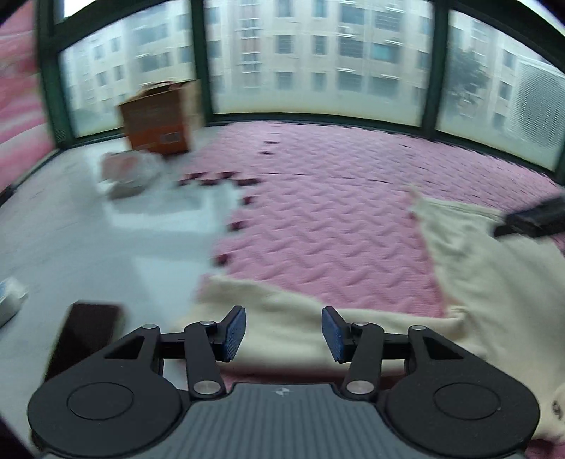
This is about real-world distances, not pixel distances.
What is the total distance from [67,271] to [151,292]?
14.9 centimetres

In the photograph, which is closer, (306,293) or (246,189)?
(306,293)

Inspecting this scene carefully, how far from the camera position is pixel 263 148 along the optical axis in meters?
0.47

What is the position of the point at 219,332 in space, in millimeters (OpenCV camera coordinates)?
(-26, 33, 100)

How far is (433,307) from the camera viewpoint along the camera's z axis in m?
0.20

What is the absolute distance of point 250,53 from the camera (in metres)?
0.53

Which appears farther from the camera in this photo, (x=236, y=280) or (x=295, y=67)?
(x=295, y=67)

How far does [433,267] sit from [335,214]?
0.13m

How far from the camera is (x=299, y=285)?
0.748ft

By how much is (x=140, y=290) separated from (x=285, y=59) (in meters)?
0.61

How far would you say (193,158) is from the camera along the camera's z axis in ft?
1.52

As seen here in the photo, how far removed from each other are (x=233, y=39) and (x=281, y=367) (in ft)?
2.32

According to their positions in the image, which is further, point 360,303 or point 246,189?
point 246,189

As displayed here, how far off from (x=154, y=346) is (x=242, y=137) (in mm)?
520

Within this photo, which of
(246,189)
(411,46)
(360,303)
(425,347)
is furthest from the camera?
(411,46)

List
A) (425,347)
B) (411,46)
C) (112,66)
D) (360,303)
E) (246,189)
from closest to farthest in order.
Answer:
(425,347) → (360,303) → (246,189) → (411,46) → (112,66)

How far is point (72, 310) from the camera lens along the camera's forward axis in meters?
0.20

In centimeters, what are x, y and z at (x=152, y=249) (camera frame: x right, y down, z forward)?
(-15.5, 0.1, 28.0)

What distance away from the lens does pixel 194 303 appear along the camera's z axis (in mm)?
216

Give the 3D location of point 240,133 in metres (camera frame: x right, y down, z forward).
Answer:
(-0.097, -0.255, 0.538)

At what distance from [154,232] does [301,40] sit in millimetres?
564

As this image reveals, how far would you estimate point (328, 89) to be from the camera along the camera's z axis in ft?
1.88

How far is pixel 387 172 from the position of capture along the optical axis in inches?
15.60
